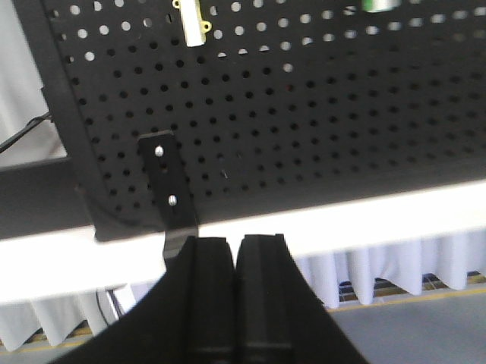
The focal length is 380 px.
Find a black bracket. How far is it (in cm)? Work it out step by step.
Position in the image: (159, 151)
Endpoints: (155, 199), (189, 191)
Size in pixels = √((189 − 155)² + (199 − 191)²) = 35 px
Real size ≈ 3.0 cm
Depth = focal length × real size / size in pixels = 380 × 3.0 / 35 = 32.6 cm
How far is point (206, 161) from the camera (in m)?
0.315
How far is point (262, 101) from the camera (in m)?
0.295
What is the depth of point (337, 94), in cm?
29.5
